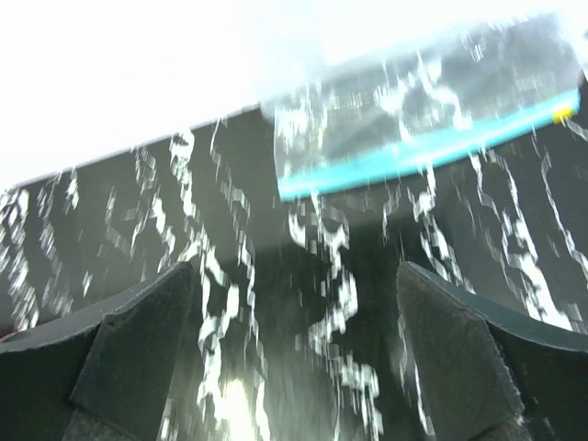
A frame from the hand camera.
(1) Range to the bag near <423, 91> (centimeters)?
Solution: The depth is 33.3 cm.
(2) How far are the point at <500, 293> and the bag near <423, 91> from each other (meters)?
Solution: About 0.191 m.
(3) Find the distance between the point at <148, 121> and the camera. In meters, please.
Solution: Close to 0.366 m.
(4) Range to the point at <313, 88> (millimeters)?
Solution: Roughly 353 mm from the viewpoint.
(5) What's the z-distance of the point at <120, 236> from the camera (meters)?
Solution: Depth: 0.364 m.
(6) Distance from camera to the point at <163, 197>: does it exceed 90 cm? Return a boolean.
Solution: false
